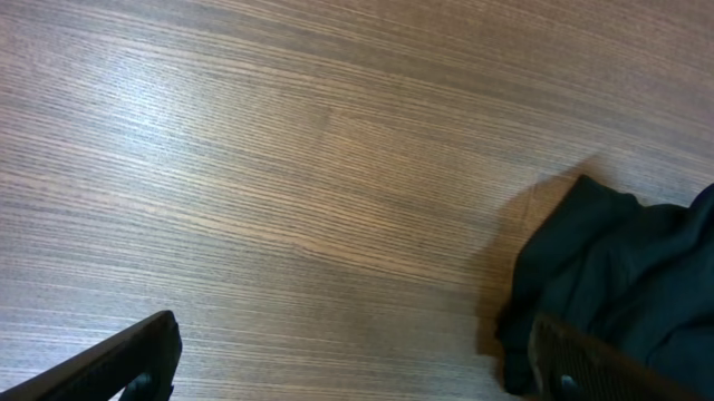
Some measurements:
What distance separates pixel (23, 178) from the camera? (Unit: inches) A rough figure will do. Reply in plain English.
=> Looks like 8 in.
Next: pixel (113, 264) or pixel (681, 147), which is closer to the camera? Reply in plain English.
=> Pixel (113, 264) is closer to the camera.
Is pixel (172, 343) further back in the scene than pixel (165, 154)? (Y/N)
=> N
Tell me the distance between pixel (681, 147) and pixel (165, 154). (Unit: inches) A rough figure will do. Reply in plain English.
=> I'd say 15 in.
